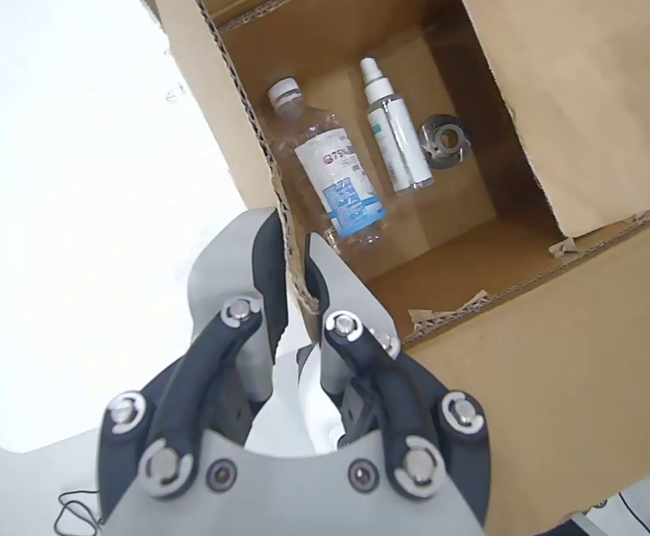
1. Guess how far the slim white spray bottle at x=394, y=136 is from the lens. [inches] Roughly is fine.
11
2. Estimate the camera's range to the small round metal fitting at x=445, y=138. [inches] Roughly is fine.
12
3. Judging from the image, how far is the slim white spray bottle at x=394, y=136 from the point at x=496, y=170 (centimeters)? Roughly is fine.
11
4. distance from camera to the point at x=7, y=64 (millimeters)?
258
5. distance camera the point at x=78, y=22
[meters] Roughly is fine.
0.26
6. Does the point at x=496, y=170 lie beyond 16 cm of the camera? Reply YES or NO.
YES.
